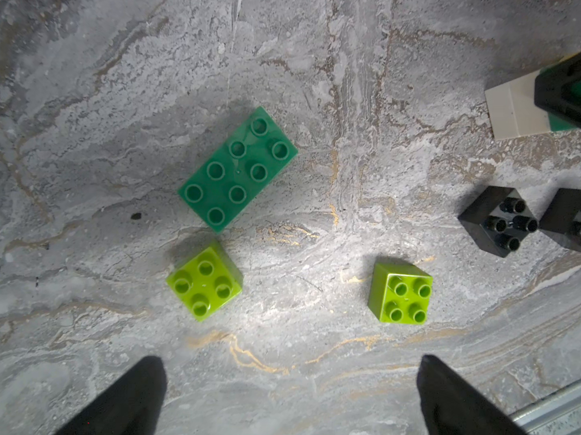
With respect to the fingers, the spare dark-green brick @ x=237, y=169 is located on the left.
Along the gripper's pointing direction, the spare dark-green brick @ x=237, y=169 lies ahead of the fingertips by 3 inches.
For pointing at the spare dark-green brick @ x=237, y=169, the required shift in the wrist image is up.
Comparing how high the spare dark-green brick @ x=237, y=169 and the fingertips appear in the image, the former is higher.
